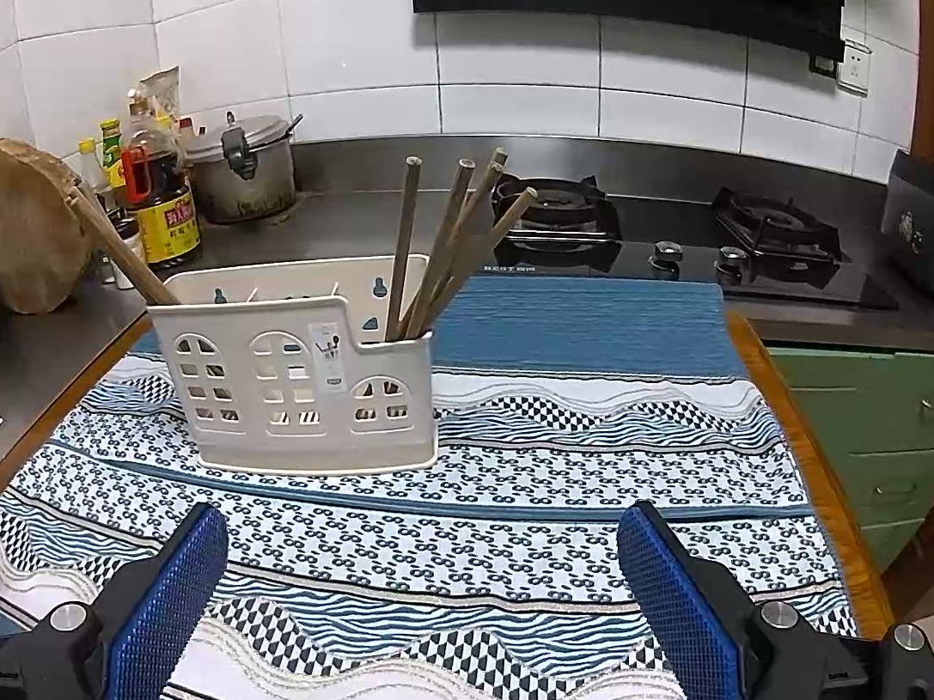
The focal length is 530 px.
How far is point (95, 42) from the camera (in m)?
0.775
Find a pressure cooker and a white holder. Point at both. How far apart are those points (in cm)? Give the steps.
Pressure cooker: at (241, 166), depth ≈ 78.8 cm
White holder: at (289, 379), depth ≈ 34.2 cm
Offset across the image ≈ 39.1 cm
Depth offset = 78.8 - 34.2 = 44.6 cm
Straight-line distance = √(offset across the image² + depth offset²) = √(39.1² + 44.6²) = 59.3 cm
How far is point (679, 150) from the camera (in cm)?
93.3
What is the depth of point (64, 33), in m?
0.684
